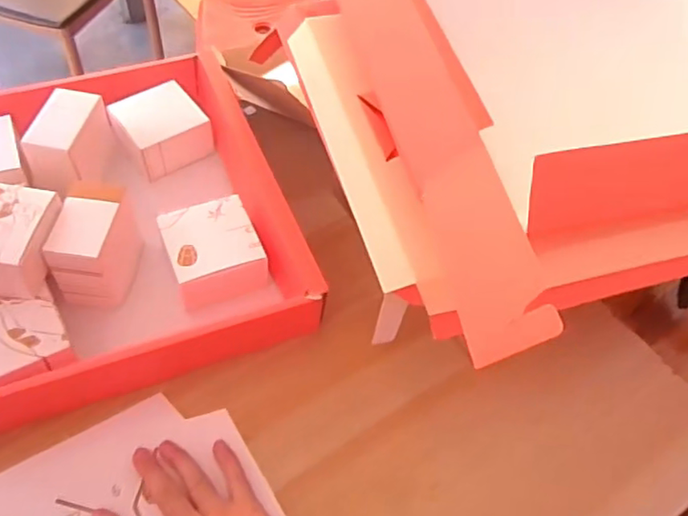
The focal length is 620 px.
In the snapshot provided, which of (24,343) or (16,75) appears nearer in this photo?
(24,343)

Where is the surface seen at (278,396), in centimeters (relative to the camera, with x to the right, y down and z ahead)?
(-6.2, 12.8, 57.6)

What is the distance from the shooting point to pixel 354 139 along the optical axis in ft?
1.91

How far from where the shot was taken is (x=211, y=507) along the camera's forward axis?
48.7 cm

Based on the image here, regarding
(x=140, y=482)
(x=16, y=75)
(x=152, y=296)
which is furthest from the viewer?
(x=16, y=75)

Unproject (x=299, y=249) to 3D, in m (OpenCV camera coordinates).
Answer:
(-0.042, -0.008, 0.579)

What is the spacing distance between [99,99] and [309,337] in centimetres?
35.1

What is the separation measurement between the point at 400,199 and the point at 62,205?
0.31m

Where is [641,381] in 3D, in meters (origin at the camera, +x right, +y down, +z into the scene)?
(0.271, 0.113, 0.587)

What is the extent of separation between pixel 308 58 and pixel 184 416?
37.1 cm

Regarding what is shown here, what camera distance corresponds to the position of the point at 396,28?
0.54 metres

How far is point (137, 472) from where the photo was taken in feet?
1.67

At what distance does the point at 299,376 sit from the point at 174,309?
147 millimetres

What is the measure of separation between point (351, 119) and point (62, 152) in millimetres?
291

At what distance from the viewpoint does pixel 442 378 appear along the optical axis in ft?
1.87

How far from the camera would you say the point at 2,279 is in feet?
1.69

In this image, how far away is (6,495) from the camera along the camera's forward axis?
0.49 metres

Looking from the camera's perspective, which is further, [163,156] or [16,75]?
[16,75]

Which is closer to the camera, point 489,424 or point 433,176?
point 433,176

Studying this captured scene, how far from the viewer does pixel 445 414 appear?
55.2 centimetres

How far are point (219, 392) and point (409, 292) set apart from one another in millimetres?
203

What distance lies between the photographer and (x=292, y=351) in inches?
23.36

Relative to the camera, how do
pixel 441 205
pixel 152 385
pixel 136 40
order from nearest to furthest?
pixel 441 205
pixel 152 385
pixel 136 40
